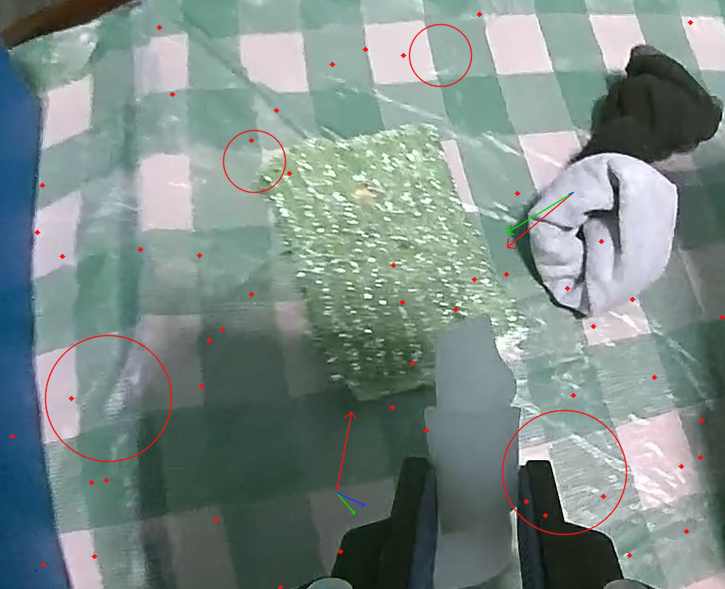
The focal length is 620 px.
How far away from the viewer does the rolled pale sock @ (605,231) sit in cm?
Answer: 21.2 cm
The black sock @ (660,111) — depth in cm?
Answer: 23.4 cm
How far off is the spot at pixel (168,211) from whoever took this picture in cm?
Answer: 23.0 cm
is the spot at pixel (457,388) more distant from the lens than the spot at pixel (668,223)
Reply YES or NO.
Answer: NO
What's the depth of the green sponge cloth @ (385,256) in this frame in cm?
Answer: 22.6 cm
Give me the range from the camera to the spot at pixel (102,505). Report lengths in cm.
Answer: 19.5 cm
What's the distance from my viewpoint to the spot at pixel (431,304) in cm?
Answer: 22.4 cm
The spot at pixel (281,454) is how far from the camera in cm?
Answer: 20.4 cm
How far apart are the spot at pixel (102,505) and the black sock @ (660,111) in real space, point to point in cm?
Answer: 27.2 cm
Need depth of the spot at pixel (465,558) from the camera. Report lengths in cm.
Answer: 12.2 cm
